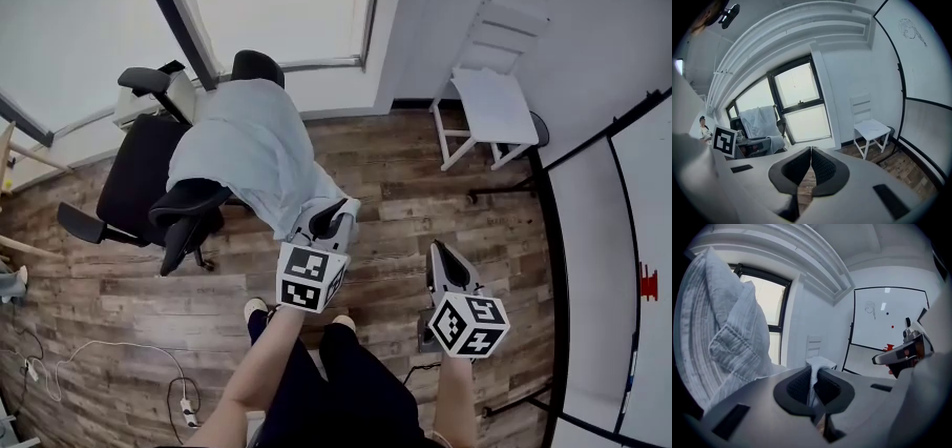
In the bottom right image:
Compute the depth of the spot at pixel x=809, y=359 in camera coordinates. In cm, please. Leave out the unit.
112.2
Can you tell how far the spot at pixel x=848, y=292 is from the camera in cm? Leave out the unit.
123.9
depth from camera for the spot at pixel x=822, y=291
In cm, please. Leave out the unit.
122.4
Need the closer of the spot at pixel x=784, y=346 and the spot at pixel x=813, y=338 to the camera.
spot at pixel x=784, y=346
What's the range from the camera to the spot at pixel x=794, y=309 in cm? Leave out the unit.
83.4
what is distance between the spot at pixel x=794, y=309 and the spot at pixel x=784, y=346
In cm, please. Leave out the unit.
55.0
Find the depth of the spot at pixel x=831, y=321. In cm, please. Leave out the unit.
152.5
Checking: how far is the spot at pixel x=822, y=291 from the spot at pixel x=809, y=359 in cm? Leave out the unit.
138.4
